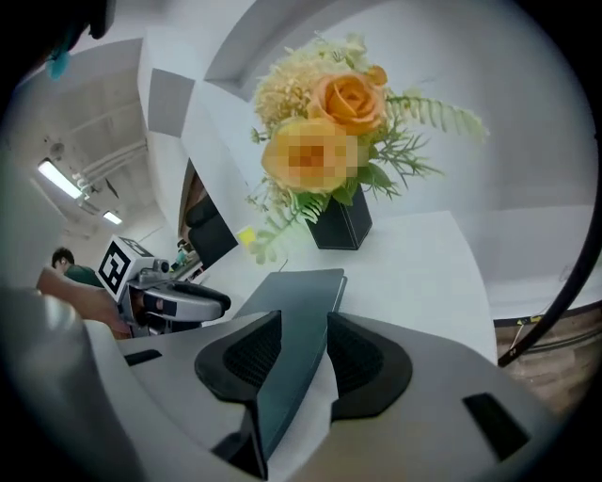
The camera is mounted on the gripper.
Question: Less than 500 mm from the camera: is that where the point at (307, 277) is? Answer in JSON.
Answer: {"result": true}

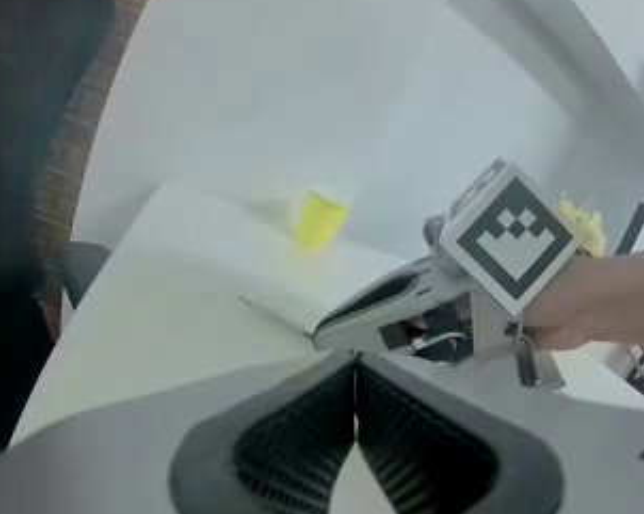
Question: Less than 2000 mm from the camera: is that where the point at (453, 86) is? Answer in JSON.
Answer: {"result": true}

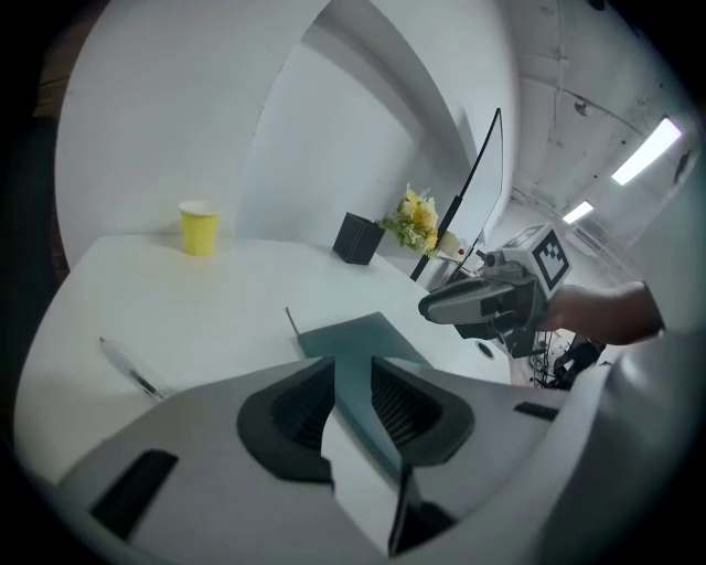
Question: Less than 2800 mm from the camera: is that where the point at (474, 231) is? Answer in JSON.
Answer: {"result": true}

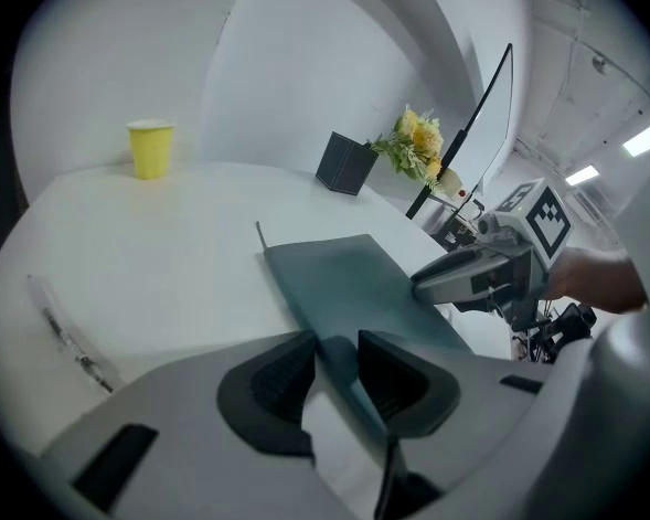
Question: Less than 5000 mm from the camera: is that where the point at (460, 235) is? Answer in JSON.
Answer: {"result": true}

